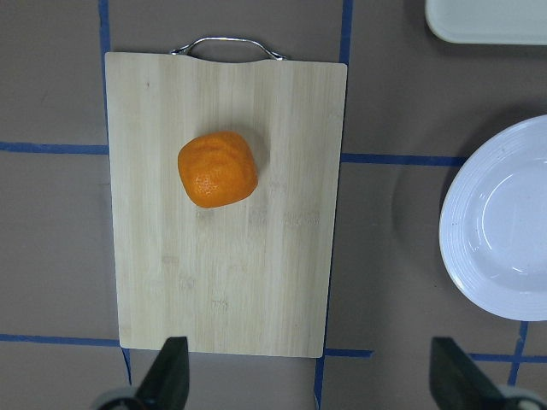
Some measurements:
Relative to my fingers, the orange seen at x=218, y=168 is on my left.
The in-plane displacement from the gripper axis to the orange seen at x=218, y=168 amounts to 6.5cm to the left and 6.9cm up.
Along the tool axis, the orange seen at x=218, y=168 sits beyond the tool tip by 20.0cm.
